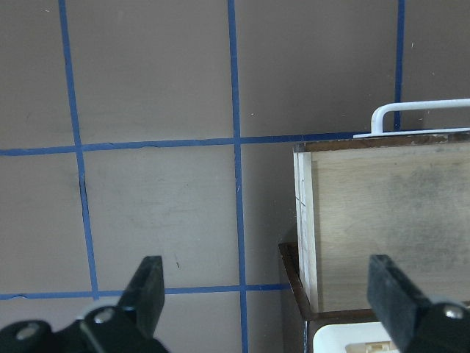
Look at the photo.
lateral move to align with the drawer at pixel x=382, y=220 (m; use signs: + is left) = -0.150
the drawer at pixel x=382, y=220 approach depth from the jaw tips (m) = 0.242
